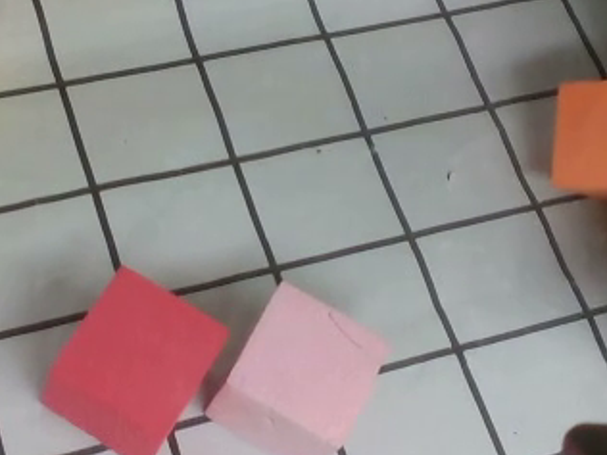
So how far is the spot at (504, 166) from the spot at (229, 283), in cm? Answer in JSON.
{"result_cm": 10.9}
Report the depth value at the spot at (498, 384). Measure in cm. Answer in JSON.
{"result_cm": 37.1}
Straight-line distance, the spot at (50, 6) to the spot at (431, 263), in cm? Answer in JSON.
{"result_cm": 15.4}
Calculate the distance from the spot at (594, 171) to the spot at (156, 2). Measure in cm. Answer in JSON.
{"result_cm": 15.7}
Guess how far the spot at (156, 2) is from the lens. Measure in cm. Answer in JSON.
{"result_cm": 39.9}
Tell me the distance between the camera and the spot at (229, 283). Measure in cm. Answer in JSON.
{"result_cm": 36.2}
